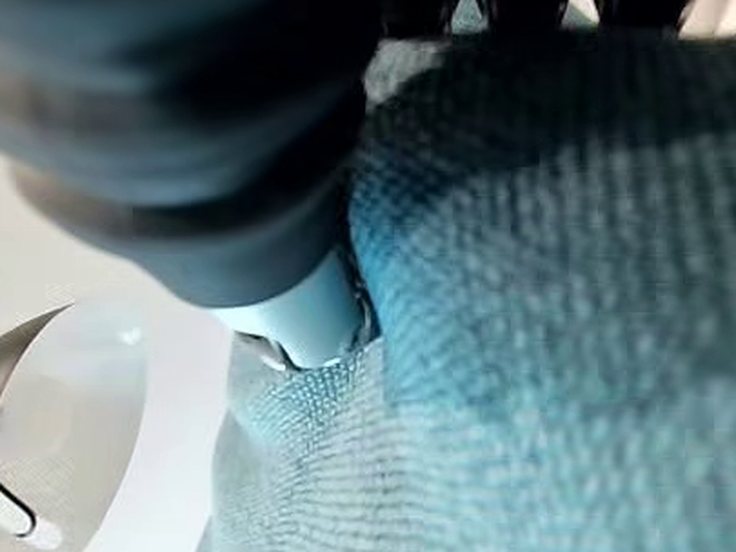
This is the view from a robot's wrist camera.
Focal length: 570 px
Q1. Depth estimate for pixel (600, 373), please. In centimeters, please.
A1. 6.8 centimeters

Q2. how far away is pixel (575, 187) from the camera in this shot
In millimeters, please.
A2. 73 millimeters

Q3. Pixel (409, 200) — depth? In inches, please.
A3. 3.3 inches

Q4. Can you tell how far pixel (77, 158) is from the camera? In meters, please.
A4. 0.071 meters

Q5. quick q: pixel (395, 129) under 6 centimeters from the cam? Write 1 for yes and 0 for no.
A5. 0

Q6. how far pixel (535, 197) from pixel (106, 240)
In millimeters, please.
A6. 59 millimeters

